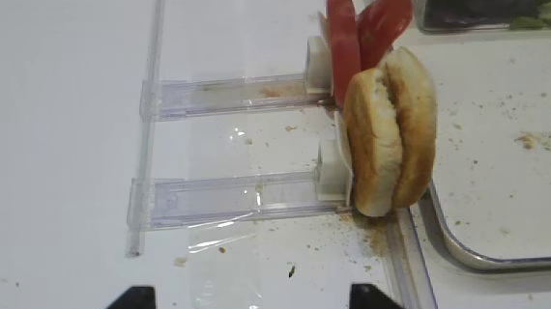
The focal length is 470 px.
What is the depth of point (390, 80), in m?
0.270
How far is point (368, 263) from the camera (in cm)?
29.9
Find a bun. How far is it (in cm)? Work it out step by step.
Location: (375, 139)
Edge pixels: (365, 71), (384, 215)
Size in pixels = sqrt((384 - 365)**2 + (215 - 71)**2) = 145 px
Real size ~ 8.5 cm
Distance = focal length * real size / size in pixels = 470 * 8.5 / 145 = 27.6 cm
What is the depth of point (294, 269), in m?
0.300
